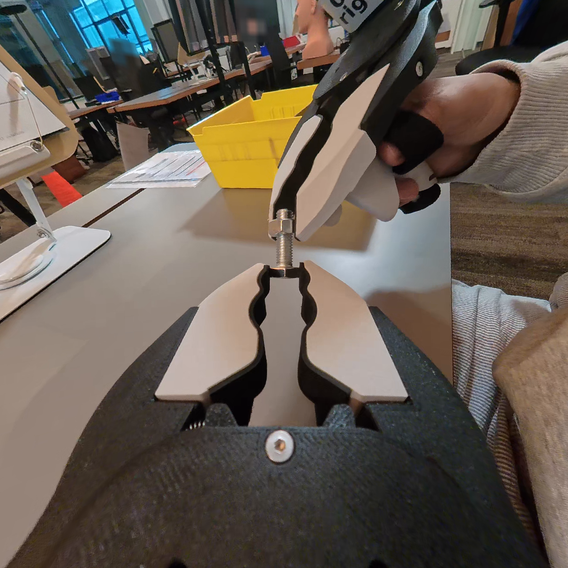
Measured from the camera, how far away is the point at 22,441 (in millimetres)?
187

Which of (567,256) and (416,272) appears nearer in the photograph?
(416,272)

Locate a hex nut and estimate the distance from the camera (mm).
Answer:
(281, 227), 125 mm

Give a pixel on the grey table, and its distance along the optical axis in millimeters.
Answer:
(123,292), 294 millimeters

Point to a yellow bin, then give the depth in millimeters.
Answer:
[245, 153], 372 millimeters

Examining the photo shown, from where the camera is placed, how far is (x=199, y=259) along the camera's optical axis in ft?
1.022

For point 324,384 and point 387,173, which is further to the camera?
point 387,173

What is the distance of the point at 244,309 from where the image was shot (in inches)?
3.67

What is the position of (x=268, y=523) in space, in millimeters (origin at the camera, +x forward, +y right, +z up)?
(40, -3, -40)

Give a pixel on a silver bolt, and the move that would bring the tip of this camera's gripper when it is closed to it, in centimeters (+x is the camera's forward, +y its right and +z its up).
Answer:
[283, 255], offset (-1.6, 0.1, 0.6)

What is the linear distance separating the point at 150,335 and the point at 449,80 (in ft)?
1.009

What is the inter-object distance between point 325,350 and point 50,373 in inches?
11.38

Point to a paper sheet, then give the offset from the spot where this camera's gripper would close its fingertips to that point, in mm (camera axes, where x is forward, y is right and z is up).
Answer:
[166,172], offset (445, -290, 267)

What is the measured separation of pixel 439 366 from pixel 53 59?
834.8 cm

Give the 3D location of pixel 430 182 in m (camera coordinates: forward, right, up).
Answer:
(0.181, 0.111, 0.077)

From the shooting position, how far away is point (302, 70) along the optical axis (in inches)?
149.01

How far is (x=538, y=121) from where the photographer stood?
0.154m

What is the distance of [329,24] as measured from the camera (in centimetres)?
132.6

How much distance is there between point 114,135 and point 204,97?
116.12 inches

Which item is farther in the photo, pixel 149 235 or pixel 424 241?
pixel 149 235

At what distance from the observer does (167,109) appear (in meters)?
2.016

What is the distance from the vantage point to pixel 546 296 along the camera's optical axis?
954mm
